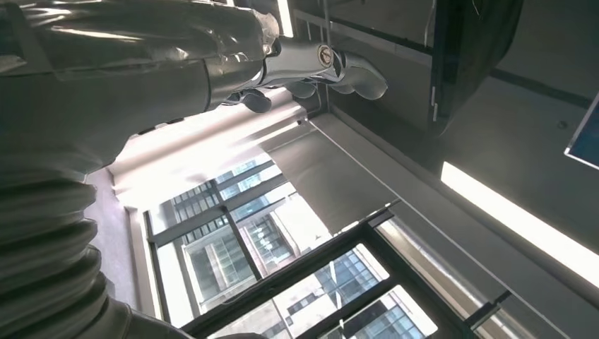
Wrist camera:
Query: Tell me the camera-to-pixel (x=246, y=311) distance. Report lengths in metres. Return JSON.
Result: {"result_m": 3.13}
